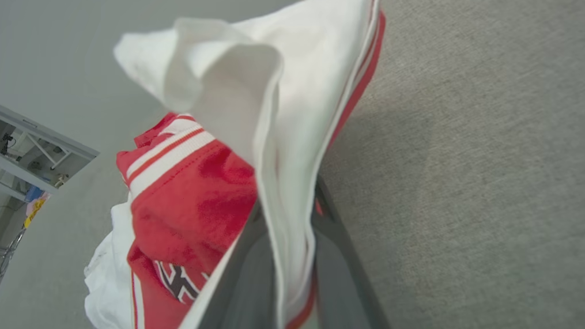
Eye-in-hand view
Verify: point (131, 321) has smaller depth from the camera than point (510, 26). Write 1 for yes and 0 for no.
0
What's the depth of point (56, 163) in this frame in cm? Tell me briefly.
That's 225.4 centimeters.
how far point (392, 252) from point (56, 163)
(Unit: cm) Tell me briefly.
~292.3 centimeters
How far from the camera would you say point (455, 106) is in cm? Tell me briefly.
About 14.8 centimeters.
From the viewpoint of this shot, is point (539, 166) under 6 centimeters away? Write 1 for yes and 0 for no.
0
What's the depth to point (90, 25) in cm? Tell me briefly.
About 52.2 centimeters from the camera.
